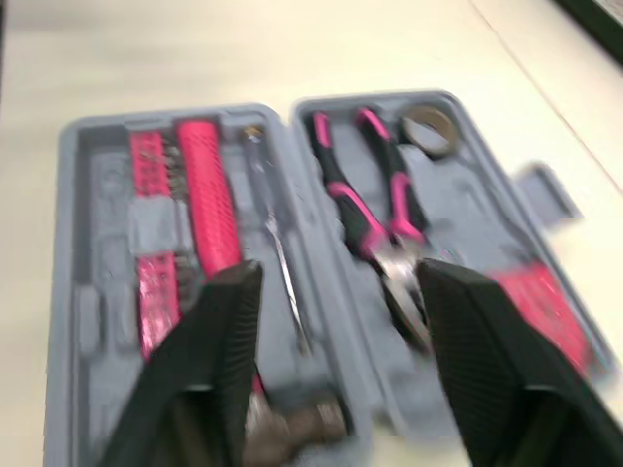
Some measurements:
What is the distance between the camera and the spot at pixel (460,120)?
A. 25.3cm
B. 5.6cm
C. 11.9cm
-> A.
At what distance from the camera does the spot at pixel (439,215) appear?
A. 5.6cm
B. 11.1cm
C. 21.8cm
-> C.
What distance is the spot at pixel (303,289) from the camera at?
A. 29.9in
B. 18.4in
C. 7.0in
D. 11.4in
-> C.
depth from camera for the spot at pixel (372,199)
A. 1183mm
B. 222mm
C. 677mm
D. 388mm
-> B.
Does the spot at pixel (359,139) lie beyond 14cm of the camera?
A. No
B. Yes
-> B.
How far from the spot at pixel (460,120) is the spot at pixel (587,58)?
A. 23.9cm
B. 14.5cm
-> A.
